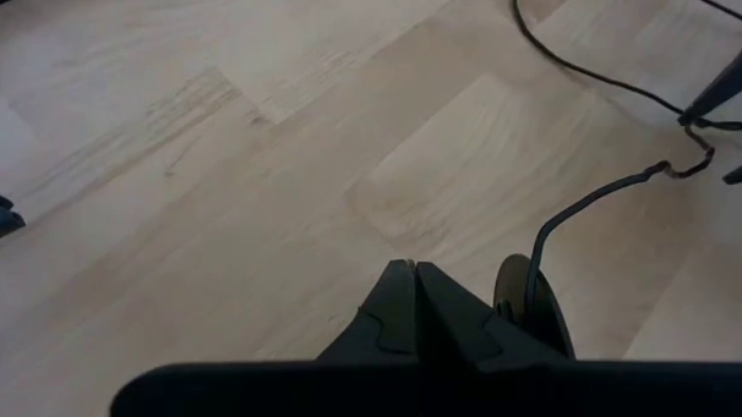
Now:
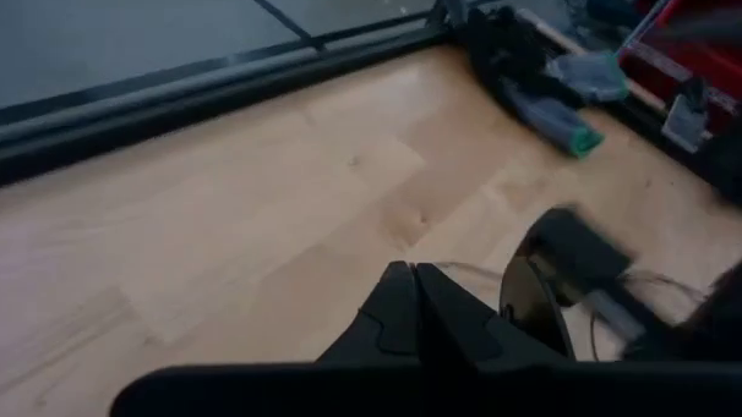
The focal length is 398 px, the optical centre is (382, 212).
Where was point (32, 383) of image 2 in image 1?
[158, 158]
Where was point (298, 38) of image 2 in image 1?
out of view
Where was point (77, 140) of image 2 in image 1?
out of view
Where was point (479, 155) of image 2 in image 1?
out of view
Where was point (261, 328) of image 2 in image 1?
[373, 110]
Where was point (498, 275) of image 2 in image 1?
[654, 55]
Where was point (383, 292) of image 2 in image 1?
on the gripper
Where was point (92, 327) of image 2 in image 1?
[200, 108]
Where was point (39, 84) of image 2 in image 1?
out of view
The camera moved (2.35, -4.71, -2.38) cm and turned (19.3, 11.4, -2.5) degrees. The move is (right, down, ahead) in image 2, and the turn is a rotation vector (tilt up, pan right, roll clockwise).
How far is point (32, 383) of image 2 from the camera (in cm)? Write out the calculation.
Same point in image 1: (158, 158)
Lens distortion: small
Without the rotation = (158, 158) rotated by (-19.3, -11.4, 2.5) degrees = (36, 283)
Parallax in y = 283 − 383 = -100 px
Pixels from centre = 283 − 212 = 71 px
Depth = (focal length × move down − pixels from centre × move ahead) / parallax = (398 × (-4.71) − 71 × (-2.38)) / (-100) = (-1874.58 − (-168.98)) / (-100) = -1705.6 / (-100) = 17.1 cm
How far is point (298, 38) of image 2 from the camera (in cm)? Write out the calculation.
Same point in image 1: out of view, so can't triangulate
Depth ≈ 187.3 cm
